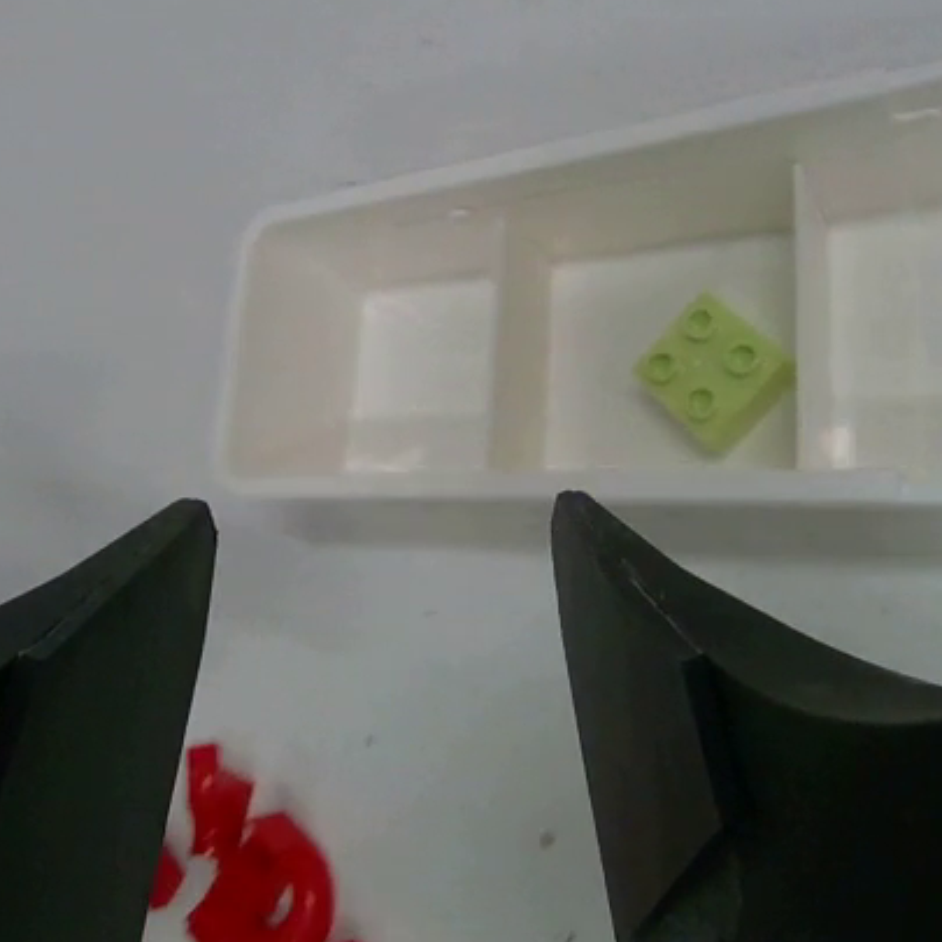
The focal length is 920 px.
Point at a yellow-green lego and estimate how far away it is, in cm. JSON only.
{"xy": [717, 373], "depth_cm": 24.9}
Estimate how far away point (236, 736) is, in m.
0.346
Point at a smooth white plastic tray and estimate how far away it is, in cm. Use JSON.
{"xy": [933, 229], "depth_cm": 24.7}
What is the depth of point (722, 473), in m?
0.206
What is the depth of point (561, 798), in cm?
27.2
